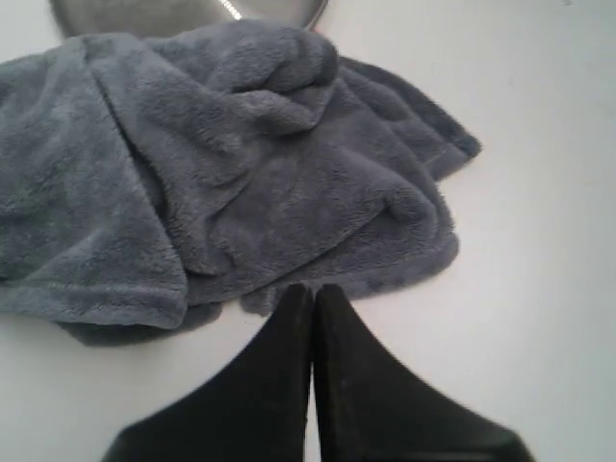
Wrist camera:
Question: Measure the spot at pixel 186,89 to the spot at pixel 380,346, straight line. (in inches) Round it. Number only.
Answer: 9

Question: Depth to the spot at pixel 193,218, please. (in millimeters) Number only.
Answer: 287

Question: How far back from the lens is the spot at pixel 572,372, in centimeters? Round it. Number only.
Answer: 31

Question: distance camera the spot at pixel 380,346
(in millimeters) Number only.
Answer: 86

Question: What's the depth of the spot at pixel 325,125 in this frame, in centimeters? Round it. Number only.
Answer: 35

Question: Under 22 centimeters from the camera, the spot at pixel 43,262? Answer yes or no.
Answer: no

